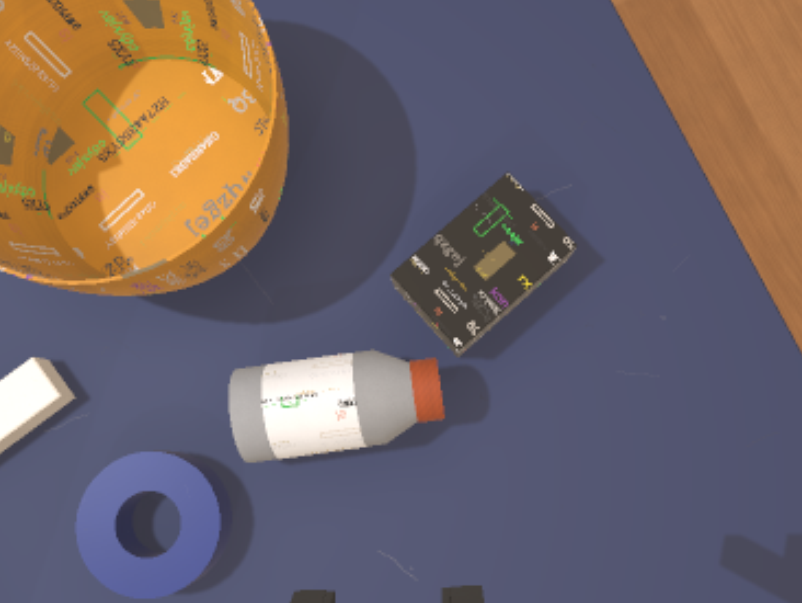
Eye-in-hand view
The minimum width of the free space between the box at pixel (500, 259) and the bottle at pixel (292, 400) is 1cm.
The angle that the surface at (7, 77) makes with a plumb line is 13°.
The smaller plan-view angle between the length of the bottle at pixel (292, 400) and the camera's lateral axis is 8°.
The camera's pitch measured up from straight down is 12°.
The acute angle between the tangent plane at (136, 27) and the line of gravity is 16°.
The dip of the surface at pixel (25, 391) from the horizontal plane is 0°.
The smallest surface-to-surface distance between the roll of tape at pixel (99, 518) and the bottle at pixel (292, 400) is 2cm.
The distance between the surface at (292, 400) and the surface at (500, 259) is 12cm.
